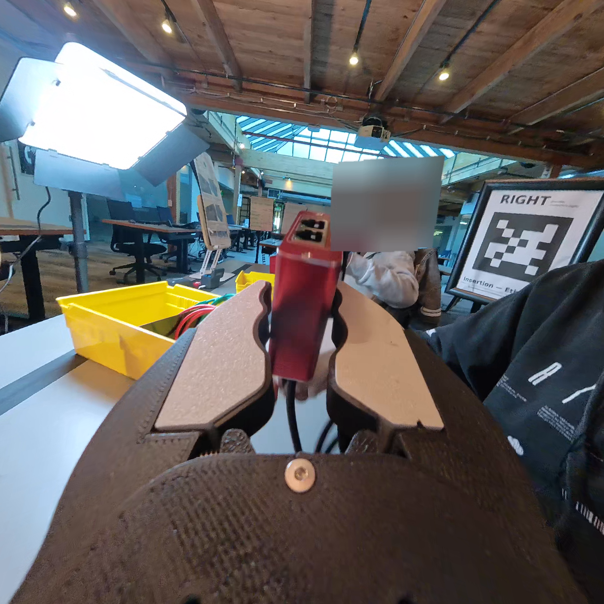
camera depth of the switch @ (304, 313) (m): 0.11
more distant of the framed sign @ (526, 242) / the dark sleeve @ (522, 359): framed sign
the table @ (39, 408) distance from lens (m): 0.33
the dark sleeve @ (522, 359) to the table @ (39, 408) dist (m): 0.61
